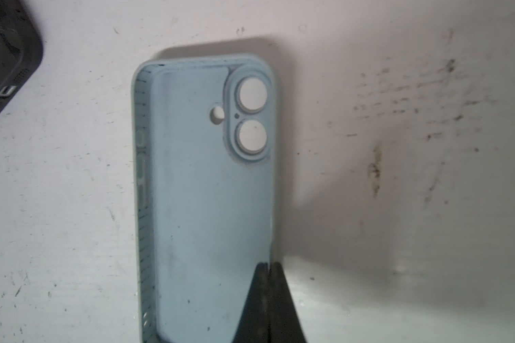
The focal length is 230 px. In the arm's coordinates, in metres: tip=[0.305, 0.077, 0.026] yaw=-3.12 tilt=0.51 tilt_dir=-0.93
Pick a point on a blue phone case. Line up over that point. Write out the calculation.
Blue phone case: pixel (212, 206)
Spot straight below the gripper: (274, 258)
Offset right in the picture ~ -0.031 m
Offset up in the picture ~ 0.021 m
Picture right, in the arm's axes = (cos(yaw), sin(yaw)) = (cos(-3.12), sin(-3.12)) = (-1.000, -0.022)
Picture up, in the arm's axes = (-sin(yaw), cos(yaw)) = (0.022, -1.000)
Move = offset right * picture right + offset up * picture up = -0.031 * (-1.000, -0.022) + 0.021 * (0.022, -1.000) = (0.031, -0.020) m
New position = tip + move = (0.305, 0.077) + (0.031, -0.020) = (0.336, 0.057) m
Length of the move = sqrt(0.031**2 + (-0.020)**2) = 0.037 m
Lined up already (within 0.02 m)? 0.037 >= 0.02, so no
